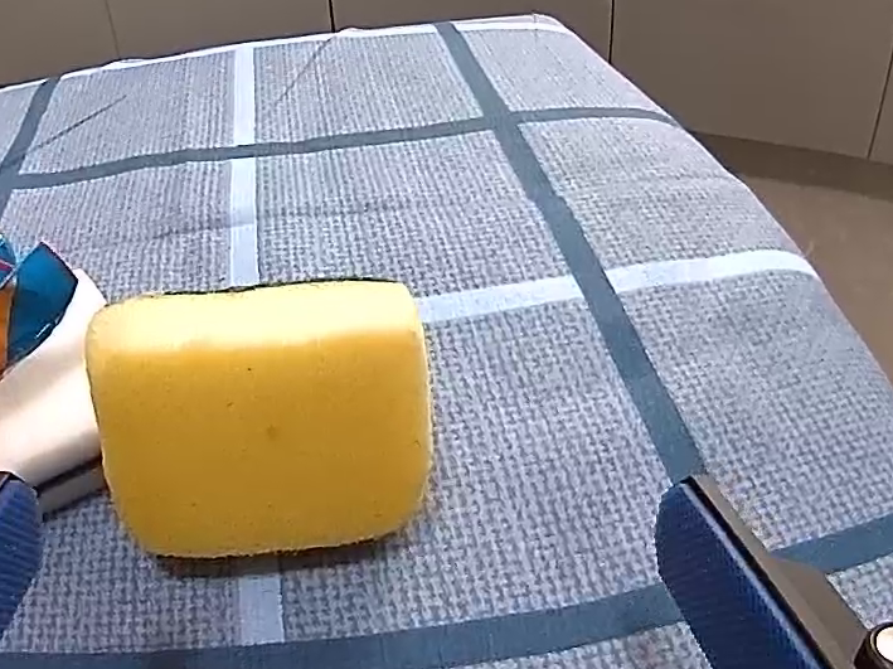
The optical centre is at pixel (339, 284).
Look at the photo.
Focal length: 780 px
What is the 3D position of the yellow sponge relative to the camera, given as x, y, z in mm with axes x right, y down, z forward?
(-16, 30, 148)
